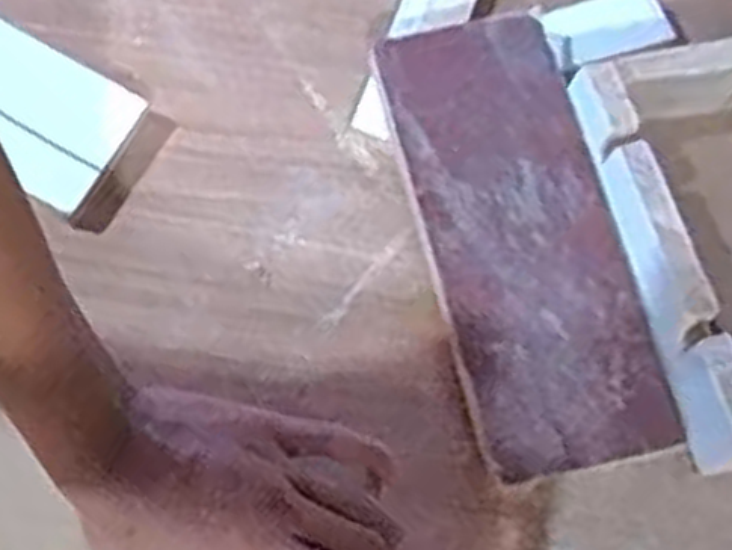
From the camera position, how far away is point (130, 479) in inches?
18.21

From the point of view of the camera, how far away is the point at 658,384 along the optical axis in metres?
0.56

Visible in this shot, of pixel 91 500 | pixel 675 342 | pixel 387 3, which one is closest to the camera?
pixel 91 500

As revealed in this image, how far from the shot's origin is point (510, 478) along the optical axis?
0.54 meters

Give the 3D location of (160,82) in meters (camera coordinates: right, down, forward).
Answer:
(-0.114, -0.106, 0.619)

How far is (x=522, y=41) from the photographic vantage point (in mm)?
618

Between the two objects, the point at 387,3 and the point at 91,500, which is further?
the point at 387,3

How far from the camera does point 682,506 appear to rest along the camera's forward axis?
1.869 feet

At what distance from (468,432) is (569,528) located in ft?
0.21

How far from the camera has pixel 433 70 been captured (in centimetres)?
59.9

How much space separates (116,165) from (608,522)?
0.31m

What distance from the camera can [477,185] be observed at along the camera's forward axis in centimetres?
58.7

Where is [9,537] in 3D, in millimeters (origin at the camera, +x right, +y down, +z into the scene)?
(-156, 115, 483)

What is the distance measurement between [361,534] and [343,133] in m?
0.23

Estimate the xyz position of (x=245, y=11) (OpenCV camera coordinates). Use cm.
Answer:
(-7.0, -15.0, 64.9)

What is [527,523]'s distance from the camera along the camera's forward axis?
1.803 ft

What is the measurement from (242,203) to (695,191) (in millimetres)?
240

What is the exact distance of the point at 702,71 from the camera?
60.2 cm

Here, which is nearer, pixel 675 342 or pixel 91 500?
pixel 91 500

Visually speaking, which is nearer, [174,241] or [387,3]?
[174,241]

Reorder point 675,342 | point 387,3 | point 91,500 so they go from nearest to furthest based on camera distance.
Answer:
point 91,500
point 675,342
point 387,3

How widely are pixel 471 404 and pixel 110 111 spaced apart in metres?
0.24

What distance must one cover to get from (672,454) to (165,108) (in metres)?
0.31
